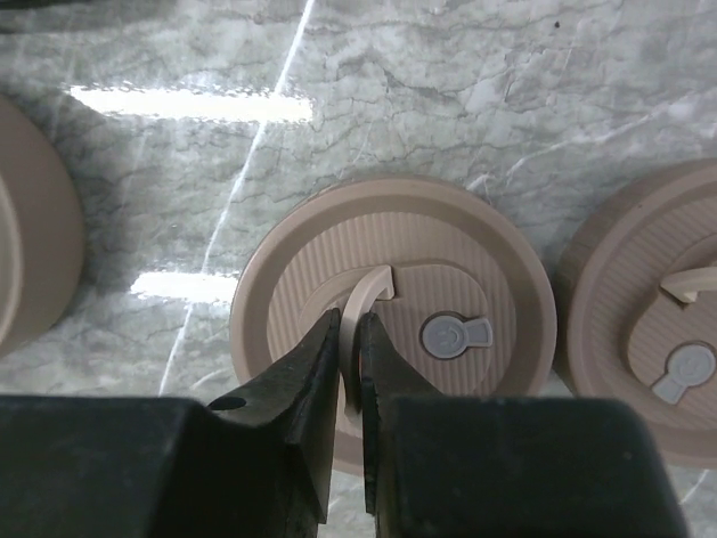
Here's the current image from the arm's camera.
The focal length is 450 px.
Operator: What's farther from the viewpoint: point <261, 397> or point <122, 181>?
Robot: Point <122, 181>
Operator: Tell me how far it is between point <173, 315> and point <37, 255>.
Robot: 0.055 metres
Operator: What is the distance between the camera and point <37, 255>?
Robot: 0.150 metres
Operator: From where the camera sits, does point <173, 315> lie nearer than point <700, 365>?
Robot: Nope
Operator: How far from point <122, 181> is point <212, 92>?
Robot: 0.051 metres
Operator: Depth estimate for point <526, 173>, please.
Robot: 0.166 metres
